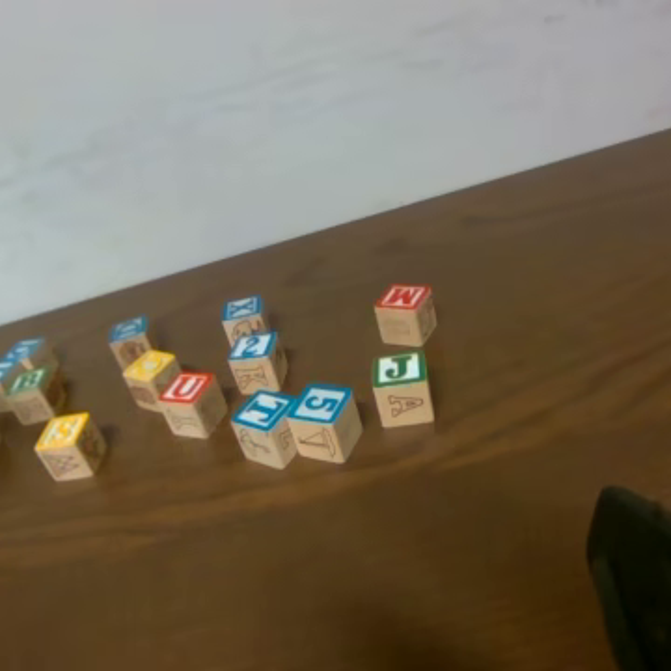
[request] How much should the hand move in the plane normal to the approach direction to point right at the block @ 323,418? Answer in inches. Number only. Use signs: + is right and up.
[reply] [+1.1, -4.2]
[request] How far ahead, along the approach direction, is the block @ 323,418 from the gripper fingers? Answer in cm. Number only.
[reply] 20.7
